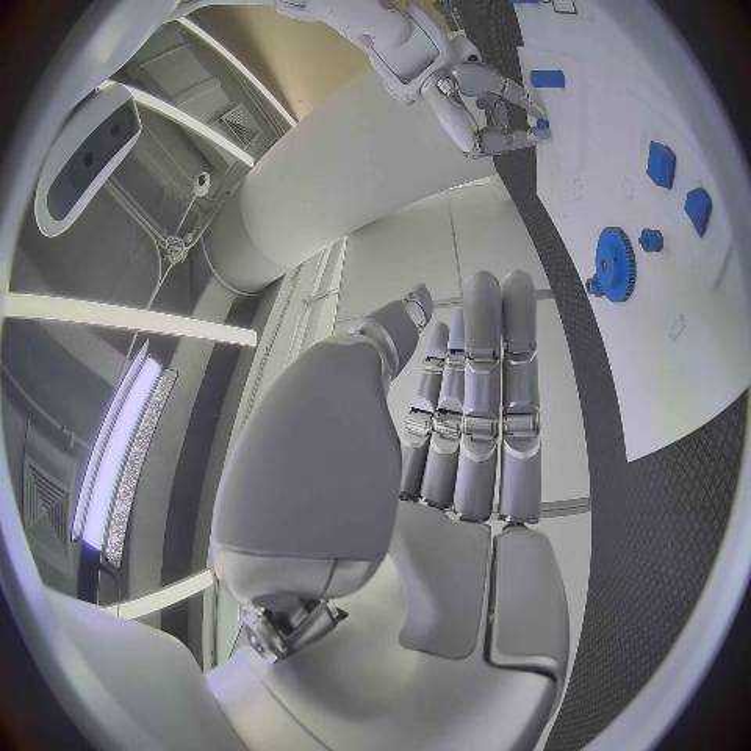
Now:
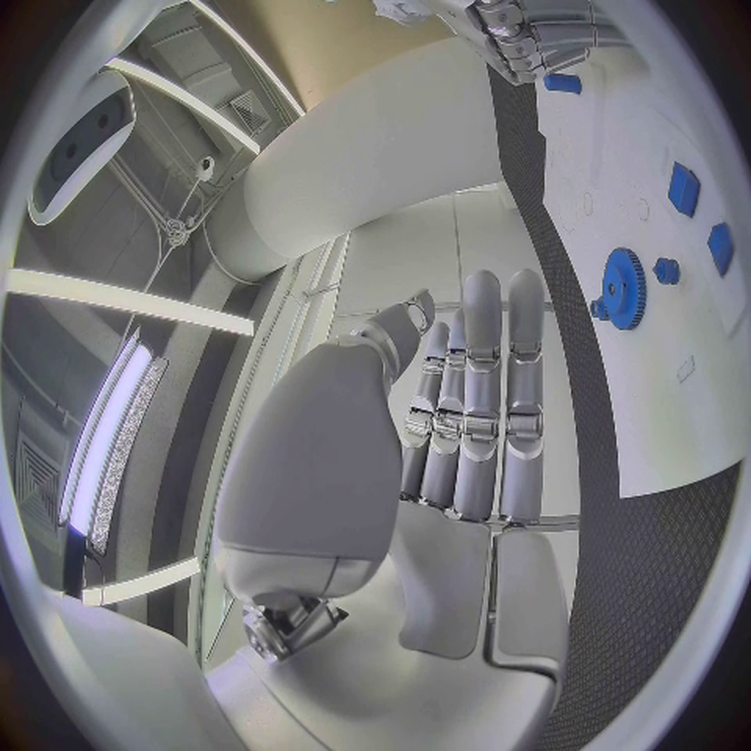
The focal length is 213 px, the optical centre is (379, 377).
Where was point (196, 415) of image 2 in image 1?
[202, 429]
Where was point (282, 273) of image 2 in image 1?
[282, 282]
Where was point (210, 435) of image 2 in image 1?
[217, 448]
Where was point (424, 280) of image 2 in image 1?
[422, 276]
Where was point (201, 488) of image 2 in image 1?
[210, 502]
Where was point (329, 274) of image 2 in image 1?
[328, 280]
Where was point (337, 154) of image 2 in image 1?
[331, 160]
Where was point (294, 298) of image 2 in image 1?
[295, 306]
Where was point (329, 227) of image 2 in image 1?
[326, 234]
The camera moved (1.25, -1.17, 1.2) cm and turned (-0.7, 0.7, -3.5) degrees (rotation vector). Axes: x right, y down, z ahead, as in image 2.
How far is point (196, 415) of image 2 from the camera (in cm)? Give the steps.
In image 1: (202, 429)
Lens distortion: too large to triangulate
Estimated depth ≈ 147.4 cm
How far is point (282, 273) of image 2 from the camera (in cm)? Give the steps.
In image 1: (282, 282)
Lens distortion: too large to triangulate
Estimated depth ≈ 183.0 cm
